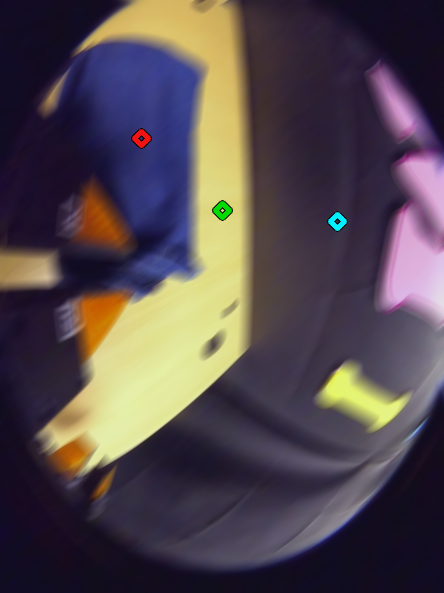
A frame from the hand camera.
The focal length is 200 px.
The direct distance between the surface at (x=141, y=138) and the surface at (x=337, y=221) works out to 22.7 cm.
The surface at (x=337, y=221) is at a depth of 16.2 cm.
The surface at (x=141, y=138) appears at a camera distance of 10.9 cm.
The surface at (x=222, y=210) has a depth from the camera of 24.0 cm.
